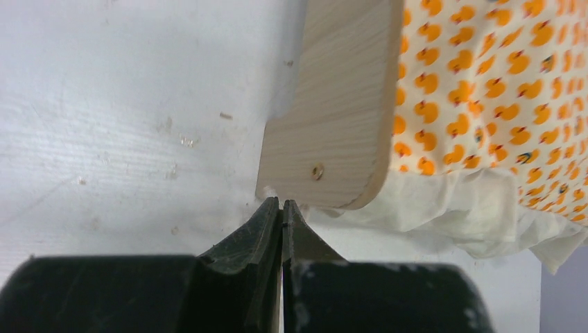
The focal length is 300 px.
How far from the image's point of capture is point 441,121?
0.206m

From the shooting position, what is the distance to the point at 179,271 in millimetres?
32

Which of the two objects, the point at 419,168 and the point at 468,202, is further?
the point at 468,202

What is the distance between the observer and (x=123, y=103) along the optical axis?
0.764ft

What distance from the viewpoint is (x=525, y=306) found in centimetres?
58.0

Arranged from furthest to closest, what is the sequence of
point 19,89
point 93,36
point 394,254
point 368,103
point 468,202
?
point 394,254 > point 468,202 > point 93,36 > point 19,89 > point 368,103

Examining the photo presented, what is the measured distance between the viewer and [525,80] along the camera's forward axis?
225 mm

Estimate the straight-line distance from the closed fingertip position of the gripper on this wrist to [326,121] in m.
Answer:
0.085

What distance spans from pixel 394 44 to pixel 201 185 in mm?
186

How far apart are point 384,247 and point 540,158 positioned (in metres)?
0.191

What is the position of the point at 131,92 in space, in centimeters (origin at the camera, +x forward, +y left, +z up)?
(23.6, 12.8, 6.2)

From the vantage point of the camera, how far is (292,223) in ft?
0.348

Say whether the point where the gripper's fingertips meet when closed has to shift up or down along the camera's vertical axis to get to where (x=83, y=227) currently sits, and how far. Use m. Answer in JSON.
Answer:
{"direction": "down", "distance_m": 0.025}

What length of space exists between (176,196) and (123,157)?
51 mm

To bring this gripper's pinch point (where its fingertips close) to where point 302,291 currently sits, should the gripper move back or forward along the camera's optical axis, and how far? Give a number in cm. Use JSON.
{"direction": "back", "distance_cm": 11.8}

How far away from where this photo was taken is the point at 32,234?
20.2 cm

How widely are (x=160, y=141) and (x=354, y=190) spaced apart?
0.544 ft

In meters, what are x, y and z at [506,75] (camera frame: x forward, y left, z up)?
(0.227, -0.164, 0.072)

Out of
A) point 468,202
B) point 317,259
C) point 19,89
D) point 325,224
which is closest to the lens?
point 317,259

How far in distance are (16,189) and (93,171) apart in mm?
45

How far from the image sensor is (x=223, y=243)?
0.291 ft

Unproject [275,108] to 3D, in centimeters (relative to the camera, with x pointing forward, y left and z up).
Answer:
(30.4, 1.7, 6.2)

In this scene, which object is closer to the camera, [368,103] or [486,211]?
[368,103]

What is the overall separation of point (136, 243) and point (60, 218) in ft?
0.176

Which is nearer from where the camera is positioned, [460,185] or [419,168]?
[419,168]

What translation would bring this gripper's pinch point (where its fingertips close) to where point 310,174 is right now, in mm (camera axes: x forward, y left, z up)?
(65, -18, 14)

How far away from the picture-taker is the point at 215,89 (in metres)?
0.271
